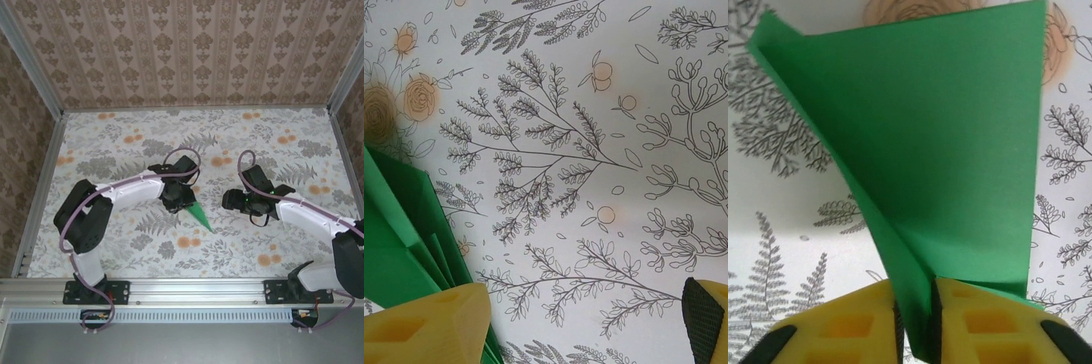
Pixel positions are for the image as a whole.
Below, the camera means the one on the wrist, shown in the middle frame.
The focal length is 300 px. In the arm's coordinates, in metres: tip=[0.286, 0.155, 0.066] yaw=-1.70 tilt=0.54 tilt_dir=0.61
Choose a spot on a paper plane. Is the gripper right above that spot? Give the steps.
Paper plane: pixel (385, 235)
Going straight down, the gripper lands at: (629, 249)
Offset right in the image ≈ -0.130 m
Offset up in the image ≈ 0.004 m
Image right, in the arm's axes = (cos(yaw), sin(yaw)) = (cos(-1.70), sin(-1.70)) = (-0.129, -0.992)
Image up, in the arm's axes = (-sin(yaw), cos(yaw)) = (0.992, -0.129)
Move = offset right × image right + offset up × image up = -0.130 × (-0.129, -0.992) + 0.004 × (0.992, -0.129) = (0.021, 0.128) m
Target = tip + move = (0.286, 0.155) + (0.021, 0.128) = (0.307, 0.283) m
Distance to move = √(0.021² + 0.128²) = 0.130 m
Lined up (within 0.02 m)? 0.130 ≥ 0.02, so no
